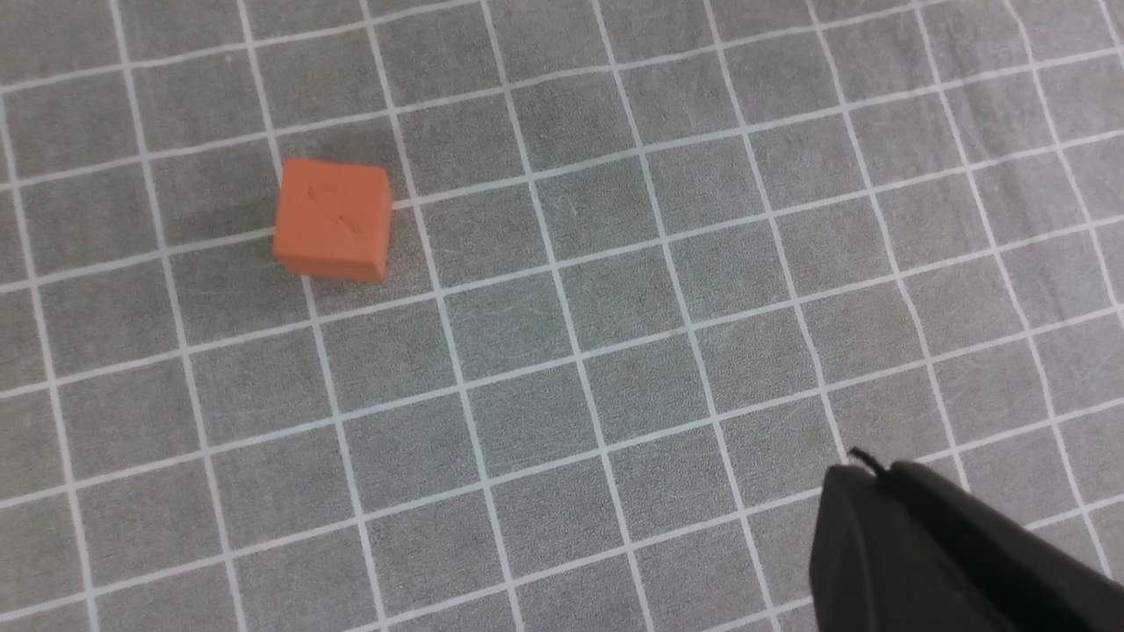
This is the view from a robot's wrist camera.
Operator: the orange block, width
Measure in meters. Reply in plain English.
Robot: In reality, the orange block is 0.039m wide.
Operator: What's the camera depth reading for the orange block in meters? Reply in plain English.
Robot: The distance between the lens and the orange block is 0.281m.
